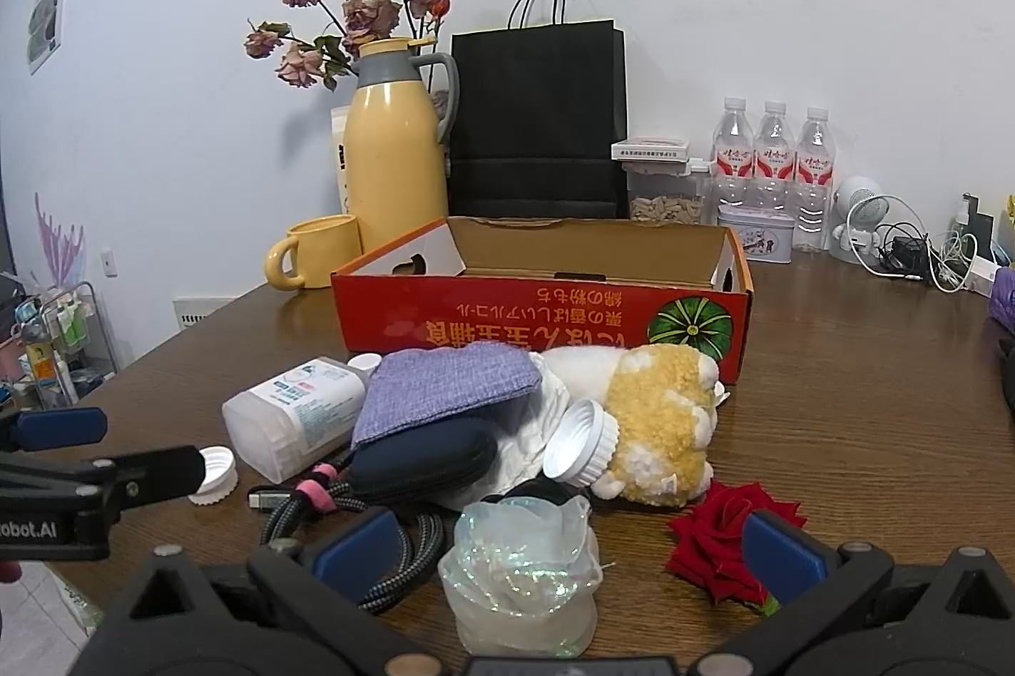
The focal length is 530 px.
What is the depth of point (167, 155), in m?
0.948
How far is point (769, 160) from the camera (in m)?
0.677
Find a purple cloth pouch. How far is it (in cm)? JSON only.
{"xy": [446, 394], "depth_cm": 24.9}
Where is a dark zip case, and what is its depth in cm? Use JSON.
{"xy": [421, 462], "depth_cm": 22.0}
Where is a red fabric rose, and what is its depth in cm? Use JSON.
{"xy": [728, 548], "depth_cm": 19.6}
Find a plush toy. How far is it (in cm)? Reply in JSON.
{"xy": [664, 423], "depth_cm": 23.6}
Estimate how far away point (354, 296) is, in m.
0.396
